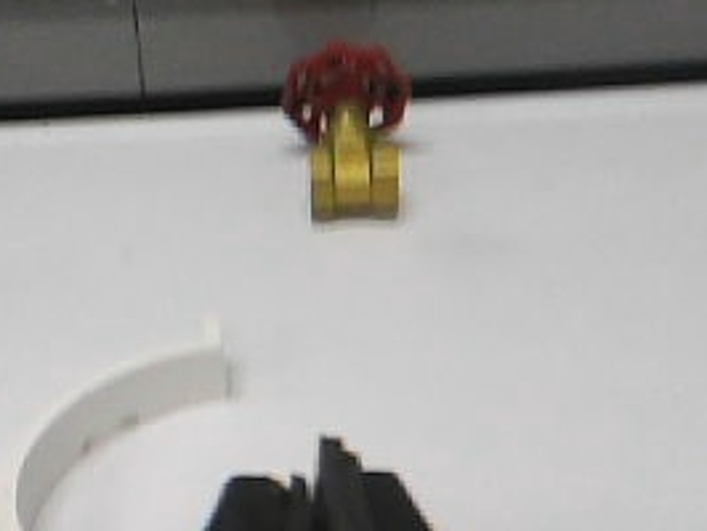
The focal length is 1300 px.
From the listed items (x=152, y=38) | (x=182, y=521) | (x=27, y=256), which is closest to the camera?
(x=182, y=521)

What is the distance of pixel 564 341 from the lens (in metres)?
0.424

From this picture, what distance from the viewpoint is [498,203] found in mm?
503

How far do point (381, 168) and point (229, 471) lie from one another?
0.153 m

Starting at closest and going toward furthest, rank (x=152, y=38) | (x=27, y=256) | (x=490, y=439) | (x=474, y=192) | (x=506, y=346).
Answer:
(x=490, y=439) → (x=506, y=346) → (x=27, y=256) → (x=474, y=192) → (x=152, y=38)

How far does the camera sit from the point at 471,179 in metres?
0.520

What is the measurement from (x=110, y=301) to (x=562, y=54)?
24.7 cm

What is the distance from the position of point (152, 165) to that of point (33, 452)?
0.661ft

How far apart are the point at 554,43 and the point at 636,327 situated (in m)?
0.194

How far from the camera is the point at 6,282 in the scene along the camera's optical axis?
0.464 meters

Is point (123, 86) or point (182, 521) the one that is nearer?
point (182, 521)

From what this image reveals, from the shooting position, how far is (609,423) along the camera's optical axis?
1.271 feet

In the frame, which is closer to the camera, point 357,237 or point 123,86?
point 357,237

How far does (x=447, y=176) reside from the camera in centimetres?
52.3

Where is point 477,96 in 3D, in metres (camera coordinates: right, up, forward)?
(0.056, 0.076, 0.591)

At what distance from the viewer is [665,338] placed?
0.423 m

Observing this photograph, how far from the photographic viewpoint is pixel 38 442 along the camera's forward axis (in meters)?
0.364

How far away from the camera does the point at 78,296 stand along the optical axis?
17.89 inches

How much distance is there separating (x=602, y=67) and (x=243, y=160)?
172mm

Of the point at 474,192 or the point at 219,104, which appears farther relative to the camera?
the point at 219,104

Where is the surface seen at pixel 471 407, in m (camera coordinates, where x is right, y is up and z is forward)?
(0.036, -0.043, 0.396)

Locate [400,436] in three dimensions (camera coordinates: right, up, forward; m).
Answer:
(0.014, -0.051, 0.386)

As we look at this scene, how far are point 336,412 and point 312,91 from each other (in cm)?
17.6
